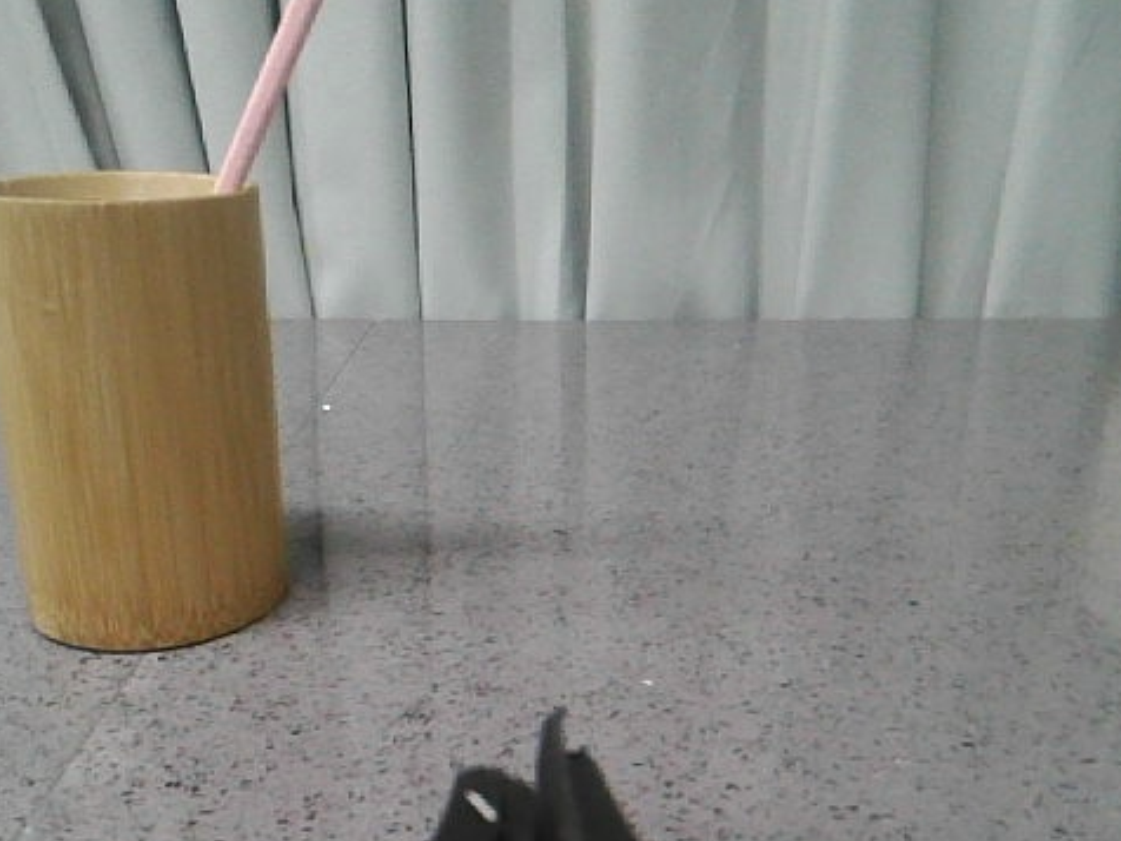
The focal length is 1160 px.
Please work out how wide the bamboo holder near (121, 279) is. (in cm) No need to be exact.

~7 cm

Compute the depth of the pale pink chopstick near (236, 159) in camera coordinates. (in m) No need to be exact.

~0.32 m

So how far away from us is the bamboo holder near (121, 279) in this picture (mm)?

~305 mm

